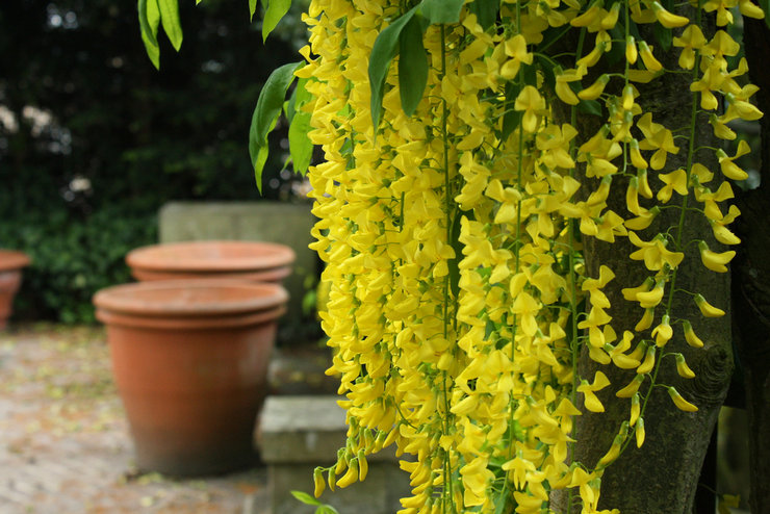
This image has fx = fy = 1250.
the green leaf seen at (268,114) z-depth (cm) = 73
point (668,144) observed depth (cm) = 65
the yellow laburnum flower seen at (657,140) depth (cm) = 65
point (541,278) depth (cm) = 64
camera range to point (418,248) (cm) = 66
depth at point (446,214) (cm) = 66
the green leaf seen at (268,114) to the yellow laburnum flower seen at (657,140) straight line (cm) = 23
